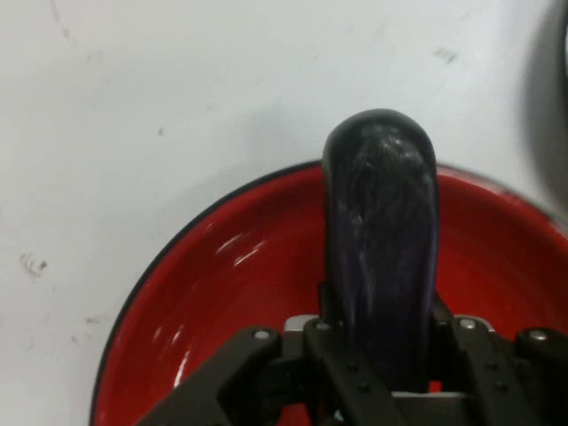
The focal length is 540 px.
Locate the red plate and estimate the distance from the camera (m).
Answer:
(223,294), 0.261 m

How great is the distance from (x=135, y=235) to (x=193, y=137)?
58mm

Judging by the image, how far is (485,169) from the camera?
0.26m

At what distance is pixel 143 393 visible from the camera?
0.25 metres

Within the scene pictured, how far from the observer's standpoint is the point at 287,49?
0.28 meters

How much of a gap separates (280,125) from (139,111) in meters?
0.07

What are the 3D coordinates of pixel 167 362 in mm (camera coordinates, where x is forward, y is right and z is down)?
(258, -56, 72)

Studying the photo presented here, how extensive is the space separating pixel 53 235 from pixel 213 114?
4.03 inches

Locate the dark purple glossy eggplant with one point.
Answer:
[382,240]

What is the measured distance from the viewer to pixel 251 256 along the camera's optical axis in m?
0.26

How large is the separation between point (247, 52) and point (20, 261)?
15.8 cm

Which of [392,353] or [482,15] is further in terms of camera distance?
[482,15]

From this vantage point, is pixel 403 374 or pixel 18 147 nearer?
pixel 403 374

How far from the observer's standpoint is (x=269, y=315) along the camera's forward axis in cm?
25.8

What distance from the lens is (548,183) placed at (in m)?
0.26

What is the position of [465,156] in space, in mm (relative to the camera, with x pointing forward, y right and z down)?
(266, 89, -27)

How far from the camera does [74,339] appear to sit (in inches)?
10.69

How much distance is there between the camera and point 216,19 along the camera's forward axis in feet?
0.92
